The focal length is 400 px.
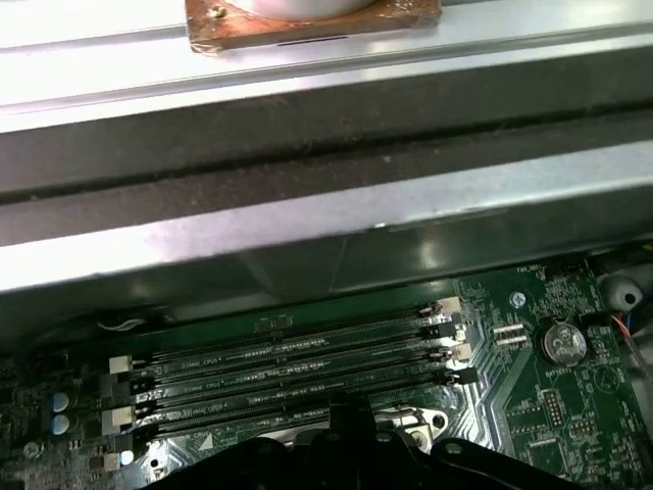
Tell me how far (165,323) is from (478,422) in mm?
151

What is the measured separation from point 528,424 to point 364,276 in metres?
0.10

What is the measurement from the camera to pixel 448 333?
173mm

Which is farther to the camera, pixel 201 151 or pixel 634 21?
pixel 634 21

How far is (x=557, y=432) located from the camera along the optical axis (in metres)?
0.18

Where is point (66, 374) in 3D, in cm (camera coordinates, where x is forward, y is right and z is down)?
(18.1, -11.8, 5.6)

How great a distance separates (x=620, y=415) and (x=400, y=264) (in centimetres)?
13.7

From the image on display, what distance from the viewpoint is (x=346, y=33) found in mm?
249

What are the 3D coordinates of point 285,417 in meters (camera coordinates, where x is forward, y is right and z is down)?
(0.179, -0.018, 0.074)

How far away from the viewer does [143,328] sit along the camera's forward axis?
18.5 cm

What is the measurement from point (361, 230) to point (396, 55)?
9.32 inches

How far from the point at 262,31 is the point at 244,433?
0.22 meters

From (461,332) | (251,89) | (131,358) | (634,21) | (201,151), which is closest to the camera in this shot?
(201,151)

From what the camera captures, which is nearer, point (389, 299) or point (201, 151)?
point (201, 151)

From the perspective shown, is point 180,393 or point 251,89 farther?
point 251,89

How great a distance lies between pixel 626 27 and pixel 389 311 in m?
0.25

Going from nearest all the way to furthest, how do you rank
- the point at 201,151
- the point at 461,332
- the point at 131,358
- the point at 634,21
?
the point at 201,151 < the point at 131,358 < the point at 461,332 < the point at 634,21

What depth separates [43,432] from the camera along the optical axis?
0.17 meters

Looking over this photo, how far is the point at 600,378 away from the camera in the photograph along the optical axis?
19.0 centimetres

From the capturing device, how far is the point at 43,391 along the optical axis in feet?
0.59

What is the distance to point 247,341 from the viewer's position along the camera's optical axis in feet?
0.61

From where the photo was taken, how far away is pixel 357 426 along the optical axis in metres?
0.12

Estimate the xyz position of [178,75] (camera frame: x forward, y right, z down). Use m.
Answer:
(0.239, -0.089, -0.104)
